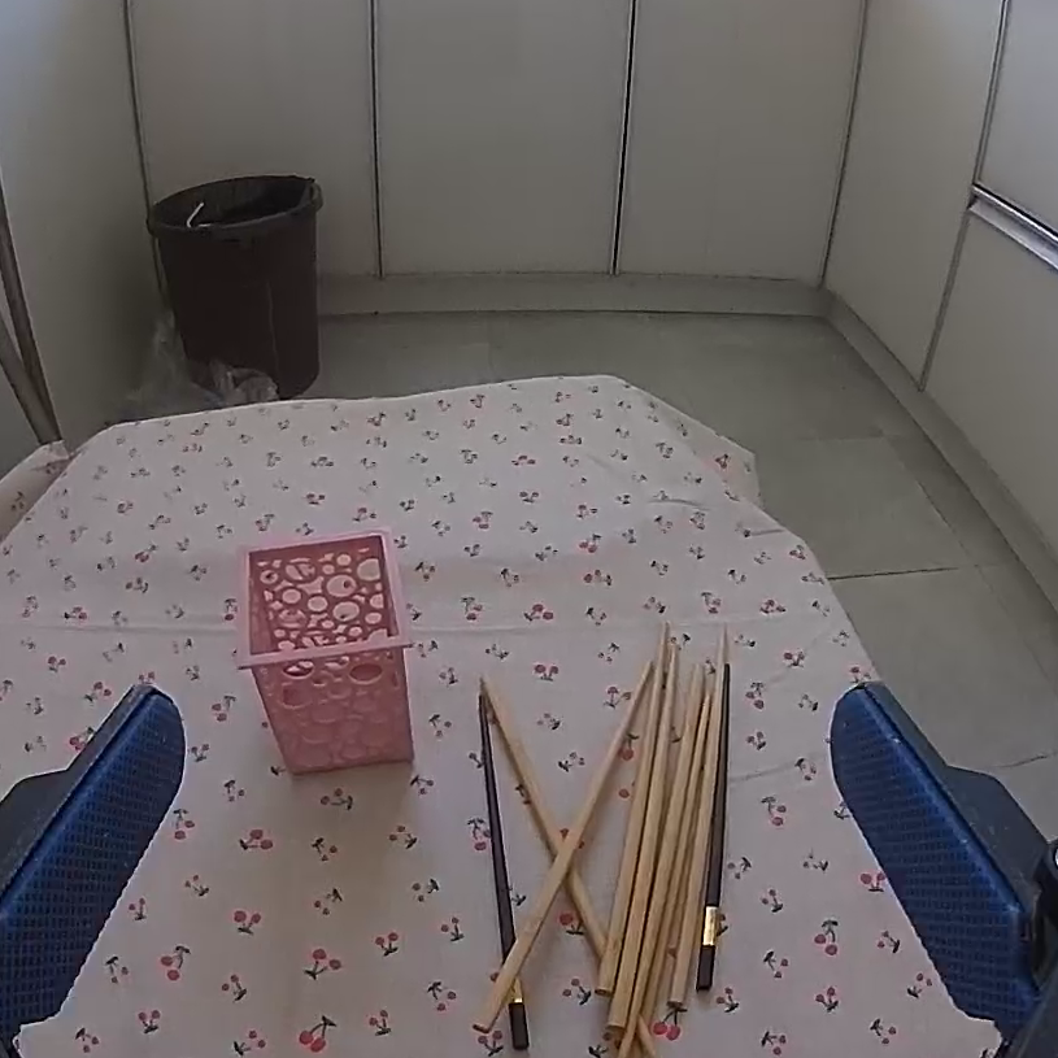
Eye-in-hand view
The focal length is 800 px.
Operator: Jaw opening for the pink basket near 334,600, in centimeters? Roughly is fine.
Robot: My estimate is 7 centimeters.
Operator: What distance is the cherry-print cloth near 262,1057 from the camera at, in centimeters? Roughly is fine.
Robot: I'd estimate 26 centimeters.
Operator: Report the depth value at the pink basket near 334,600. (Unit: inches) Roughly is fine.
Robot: Estimated at 16 inches.
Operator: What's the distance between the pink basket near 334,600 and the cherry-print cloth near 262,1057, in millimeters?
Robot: Around 234 millimeters, point to point.
